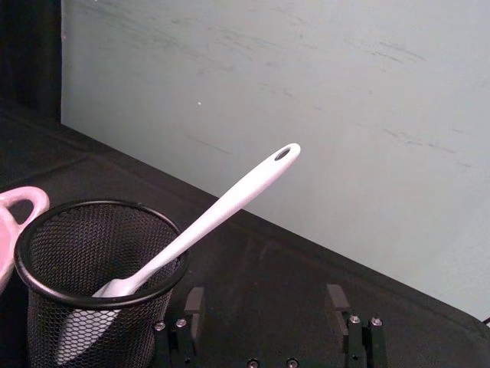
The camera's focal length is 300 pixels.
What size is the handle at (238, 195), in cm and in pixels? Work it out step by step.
Physical size ≈ 13.3 cm
Edge pixels: (135, 282), (299, 145)
Size in pixels = √((299 - 135)² + (282 - 145)²) = 214 px
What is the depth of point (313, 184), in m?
0.72
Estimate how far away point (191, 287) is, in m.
0.30
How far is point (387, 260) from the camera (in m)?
0.73
